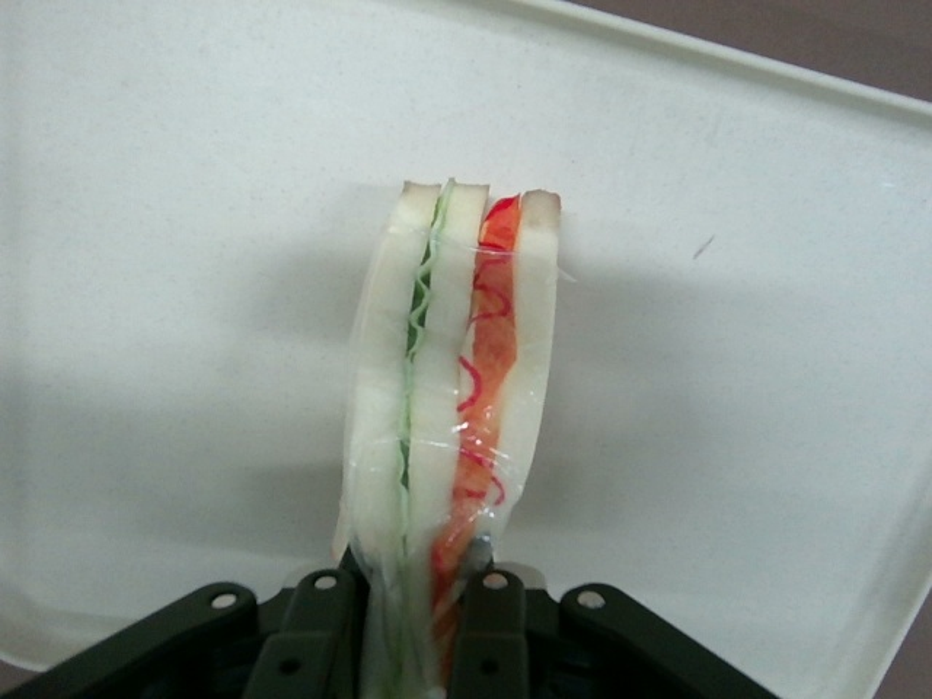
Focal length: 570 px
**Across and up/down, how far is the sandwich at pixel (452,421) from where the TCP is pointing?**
Right: 0.3 in, then up: 1.7 in

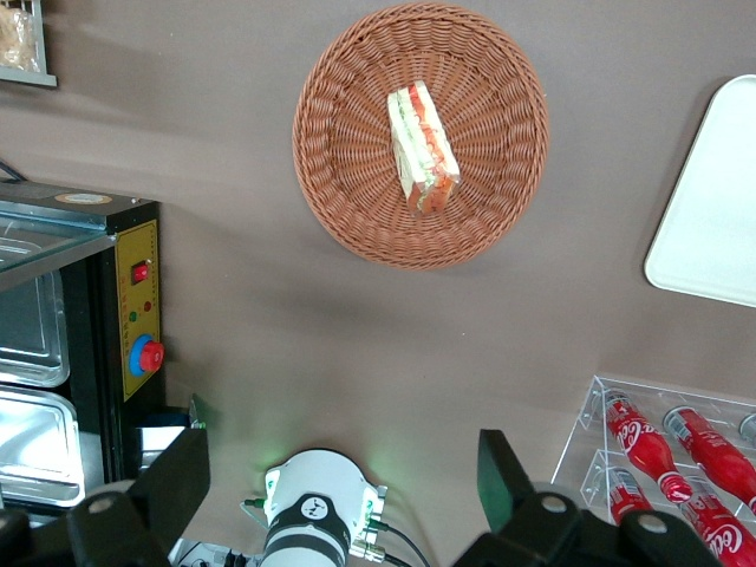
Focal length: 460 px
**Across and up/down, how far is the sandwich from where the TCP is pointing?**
Right: 2.2 in, then up: 5.7 in

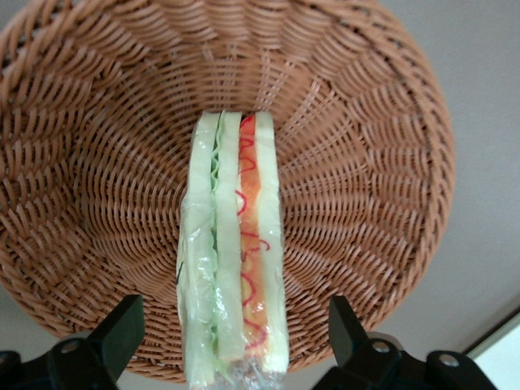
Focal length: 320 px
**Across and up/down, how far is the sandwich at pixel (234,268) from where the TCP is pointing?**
Left: 0.1 in, then up: 0.8 in

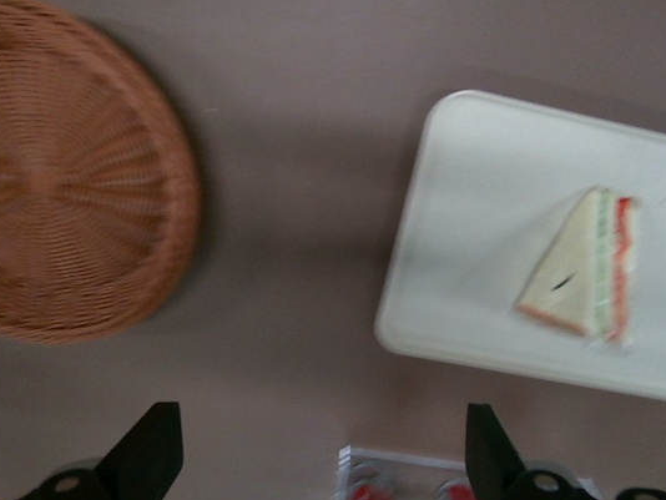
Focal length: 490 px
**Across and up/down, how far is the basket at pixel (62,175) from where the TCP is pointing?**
Left: 10.2 in, then up: 3.1 in

